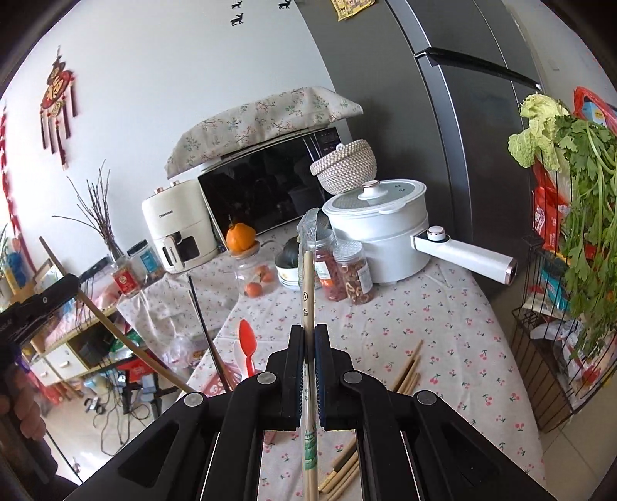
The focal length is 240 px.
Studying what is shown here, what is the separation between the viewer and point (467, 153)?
0.430 metres

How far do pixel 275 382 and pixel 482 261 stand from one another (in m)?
0.361

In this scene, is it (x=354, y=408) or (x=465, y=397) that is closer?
(x=354, y=408)

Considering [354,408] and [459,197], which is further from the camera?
[459,197]

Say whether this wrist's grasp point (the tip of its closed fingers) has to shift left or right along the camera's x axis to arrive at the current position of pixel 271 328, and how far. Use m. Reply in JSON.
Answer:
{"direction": "left", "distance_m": 0.085}

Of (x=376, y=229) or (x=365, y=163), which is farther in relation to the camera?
(x=365, y=163)

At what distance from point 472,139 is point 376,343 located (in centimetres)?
53.4

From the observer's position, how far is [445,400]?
241mm

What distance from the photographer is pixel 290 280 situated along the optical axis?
22.03 inches

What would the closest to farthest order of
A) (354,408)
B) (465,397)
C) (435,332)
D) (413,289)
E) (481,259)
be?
(354,408) → (465,397) → (481,259) → (435,332) → (413,289)

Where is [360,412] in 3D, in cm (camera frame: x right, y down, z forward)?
(1.6, 4.5, 6.5)

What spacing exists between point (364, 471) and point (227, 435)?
38 millimetres

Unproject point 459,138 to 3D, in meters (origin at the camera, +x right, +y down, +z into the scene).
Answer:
(0.353, -0.314, 0.416)

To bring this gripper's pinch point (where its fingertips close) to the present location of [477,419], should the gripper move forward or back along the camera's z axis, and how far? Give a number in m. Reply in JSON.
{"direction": "forward", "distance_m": 0.064}

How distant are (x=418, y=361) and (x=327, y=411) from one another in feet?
1.006

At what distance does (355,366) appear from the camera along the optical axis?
353 mm

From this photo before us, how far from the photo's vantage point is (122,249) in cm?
84.9

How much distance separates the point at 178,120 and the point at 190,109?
69 mm

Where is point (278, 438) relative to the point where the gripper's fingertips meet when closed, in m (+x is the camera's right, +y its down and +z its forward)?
(-0.046, 0.199, 0.144)

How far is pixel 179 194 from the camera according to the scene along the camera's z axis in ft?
2.162

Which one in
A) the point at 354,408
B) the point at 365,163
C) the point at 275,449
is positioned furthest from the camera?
the point at 365,163

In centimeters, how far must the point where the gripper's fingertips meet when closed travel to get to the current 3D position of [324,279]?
36.5

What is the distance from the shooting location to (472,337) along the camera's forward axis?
0.302m

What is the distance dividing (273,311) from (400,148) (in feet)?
2.074

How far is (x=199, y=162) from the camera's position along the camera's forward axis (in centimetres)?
54.2

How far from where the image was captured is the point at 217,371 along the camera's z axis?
0.948 feet

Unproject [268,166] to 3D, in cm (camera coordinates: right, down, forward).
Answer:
(-12.1, -30.6, 63.8)
